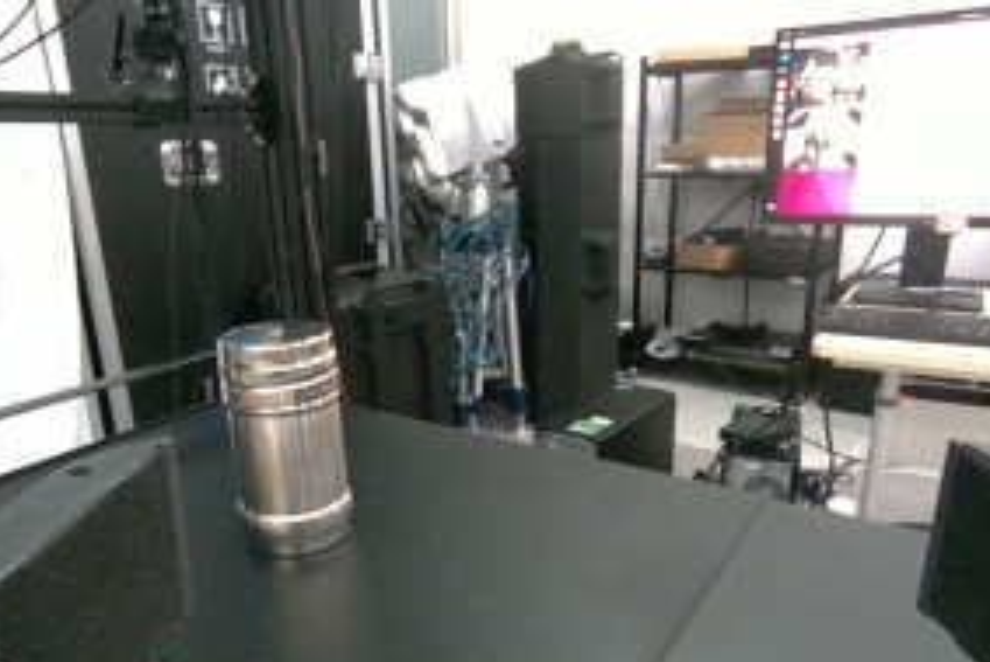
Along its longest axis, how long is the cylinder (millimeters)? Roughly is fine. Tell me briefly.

Around 83 mm, longest side.

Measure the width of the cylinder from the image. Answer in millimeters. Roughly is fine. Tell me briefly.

It measures about 39 mm.

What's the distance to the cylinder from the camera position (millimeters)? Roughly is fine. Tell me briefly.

I'd say 253 mm.

